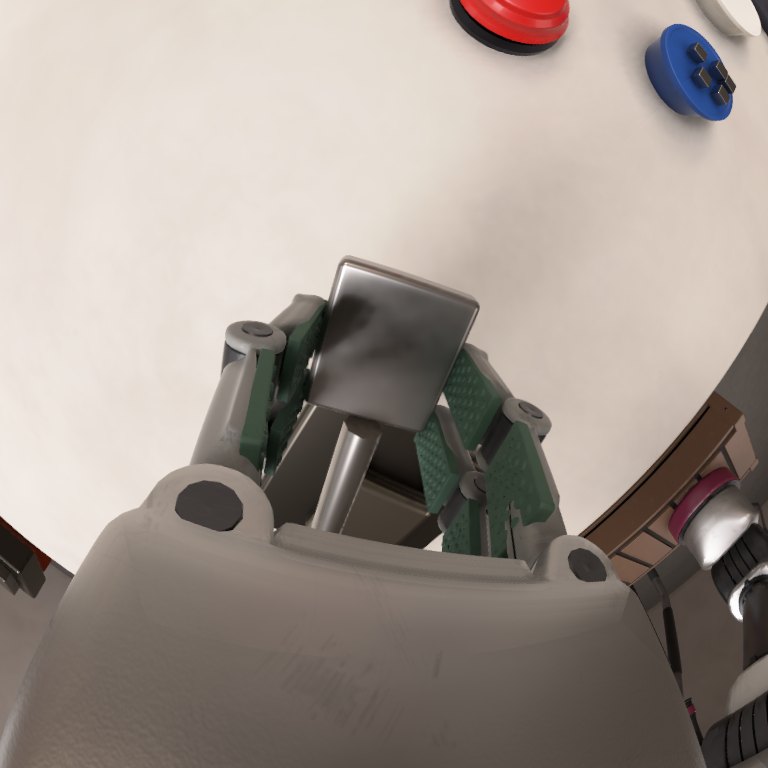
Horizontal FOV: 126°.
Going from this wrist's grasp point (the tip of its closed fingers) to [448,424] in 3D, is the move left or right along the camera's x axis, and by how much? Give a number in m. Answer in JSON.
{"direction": "right", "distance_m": 0.029}

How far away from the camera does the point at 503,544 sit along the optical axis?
2.60 inches

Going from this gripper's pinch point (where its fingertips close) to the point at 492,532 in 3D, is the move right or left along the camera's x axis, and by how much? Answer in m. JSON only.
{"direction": "right", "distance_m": 0.029}

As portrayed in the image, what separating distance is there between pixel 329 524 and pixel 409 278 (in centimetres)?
11.7

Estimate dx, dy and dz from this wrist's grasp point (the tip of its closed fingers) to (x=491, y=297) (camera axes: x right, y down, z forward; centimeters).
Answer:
(10.4, -8.5, 18.2)

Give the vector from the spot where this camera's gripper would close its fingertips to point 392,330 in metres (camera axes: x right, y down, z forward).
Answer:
(0.006, -0.023, -0.008)

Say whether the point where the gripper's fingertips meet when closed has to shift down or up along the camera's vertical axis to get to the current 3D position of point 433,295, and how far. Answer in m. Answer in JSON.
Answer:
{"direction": "up", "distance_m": 0.034}

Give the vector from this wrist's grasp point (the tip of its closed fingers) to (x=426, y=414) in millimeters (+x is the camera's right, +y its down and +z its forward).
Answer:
(20, 8, 10)

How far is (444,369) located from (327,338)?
44 millimetres

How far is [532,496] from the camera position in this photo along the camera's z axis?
0.208 ft

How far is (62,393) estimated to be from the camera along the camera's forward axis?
1.142 ft

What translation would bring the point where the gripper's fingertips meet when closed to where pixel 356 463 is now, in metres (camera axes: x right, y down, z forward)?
(-0.008, 0.028, 0.009)

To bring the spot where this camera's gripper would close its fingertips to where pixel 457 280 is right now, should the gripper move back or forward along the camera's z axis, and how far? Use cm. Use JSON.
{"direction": "forward", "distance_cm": 17.5}

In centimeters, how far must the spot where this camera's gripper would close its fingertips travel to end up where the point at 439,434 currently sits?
2.8

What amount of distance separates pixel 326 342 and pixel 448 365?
4.5cm

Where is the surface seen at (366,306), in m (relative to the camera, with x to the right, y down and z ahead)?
(-0.006, -0.026, 0.117)

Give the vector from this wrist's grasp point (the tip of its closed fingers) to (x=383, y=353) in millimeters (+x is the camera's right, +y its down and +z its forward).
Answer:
(3, -15, -3)

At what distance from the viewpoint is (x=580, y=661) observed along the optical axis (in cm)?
2.7

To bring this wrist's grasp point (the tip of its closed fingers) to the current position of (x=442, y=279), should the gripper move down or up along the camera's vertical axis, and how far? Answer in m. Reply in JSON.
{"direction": "up", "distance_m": 0.099}

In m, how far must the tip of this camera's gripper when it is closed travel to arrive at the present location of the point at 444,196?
0.224
